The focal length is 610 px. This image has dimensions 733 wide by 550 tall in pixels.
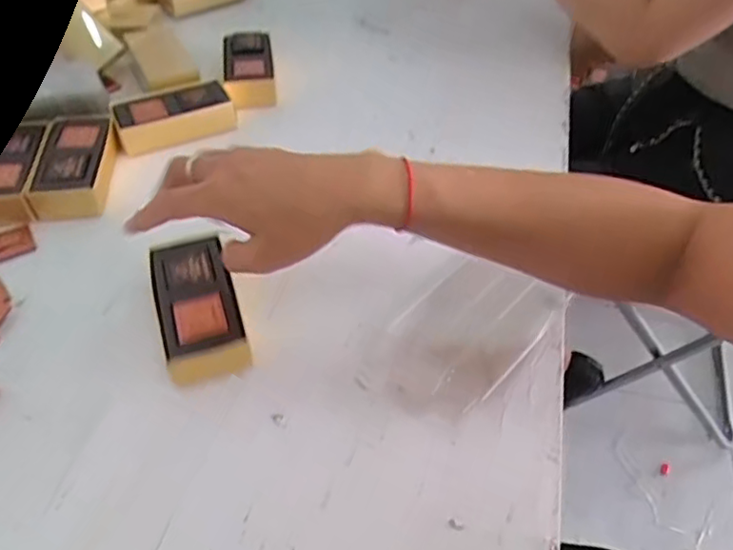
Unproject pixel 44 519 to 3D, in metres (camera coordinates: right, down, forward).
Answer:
(-0.191, 0.145, 0.363)

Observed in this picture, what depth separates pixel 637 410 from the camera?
4.200 feet

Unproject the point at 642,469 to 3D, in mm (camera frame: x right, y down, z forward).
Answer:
(539, 381, 1199)

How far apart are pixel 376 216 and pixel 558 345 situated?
0.19m

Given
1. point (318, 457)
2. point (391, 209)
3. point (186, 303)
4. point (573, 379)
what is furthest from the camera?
point (573, 379)

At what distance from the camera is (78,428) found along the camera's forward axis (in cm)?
40.4

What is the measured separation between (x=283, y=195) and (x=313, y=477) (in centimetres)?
17.3

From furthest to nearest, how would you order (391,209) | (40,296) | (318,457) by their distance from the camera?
(40,296) > (318,457) > (391,209)

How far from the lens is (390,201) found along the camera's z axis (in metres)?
0.35

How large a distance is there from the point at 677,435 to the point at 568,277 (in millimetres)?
1052

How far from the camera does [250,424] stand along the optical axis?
1.324 ft

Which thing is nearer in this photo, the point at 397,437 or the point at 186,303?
the point at 397,437

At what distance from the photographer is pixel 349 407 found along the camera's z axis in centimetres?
41.3

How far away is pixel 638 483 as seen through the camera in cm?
118.2

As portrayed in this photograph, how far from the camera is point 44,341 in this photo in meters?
0.45

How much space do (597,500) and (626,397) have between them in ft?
0.79

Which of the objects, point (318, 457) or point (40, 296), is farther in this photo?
point (40, 296)

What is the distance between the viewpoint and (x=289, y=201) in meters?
0.36

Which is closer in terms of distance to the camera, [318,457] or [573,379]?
[318,457]

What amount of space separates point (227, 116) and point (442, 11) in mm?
463

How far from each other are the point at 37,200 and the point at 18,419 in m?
0.21

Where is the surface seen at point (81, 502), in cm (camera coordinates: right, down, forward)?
(-17.3, 13.8, 37.1)

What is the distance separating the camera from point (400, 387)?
1.397 ft
